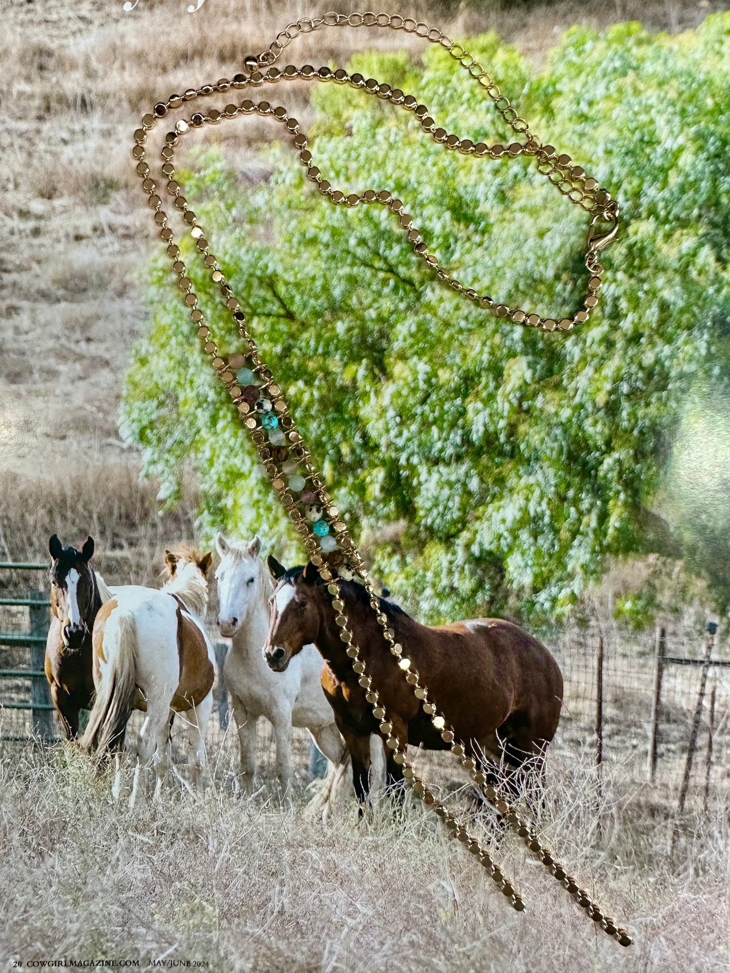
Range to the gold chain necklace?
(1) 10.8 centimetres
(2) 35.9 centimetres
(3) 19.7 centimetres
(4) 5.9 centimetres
(2)
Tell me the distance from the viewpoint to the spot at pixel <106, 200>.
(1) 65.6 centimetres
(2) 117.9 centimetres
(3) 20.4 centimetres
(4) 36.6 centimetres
(4)
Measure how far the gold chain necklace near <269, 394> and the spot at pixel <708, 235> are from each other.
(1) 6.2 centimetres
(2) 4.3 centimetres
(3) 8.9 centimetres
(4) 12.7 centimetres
(4)
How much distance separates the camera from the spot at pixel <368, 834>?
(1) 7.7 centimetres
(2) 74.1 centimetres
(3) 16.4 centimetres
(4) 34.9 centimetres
(4)
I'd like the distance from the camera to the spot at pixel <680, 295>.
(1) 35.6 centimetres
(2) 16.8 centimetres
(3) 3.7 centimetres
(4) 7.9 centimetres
(1)
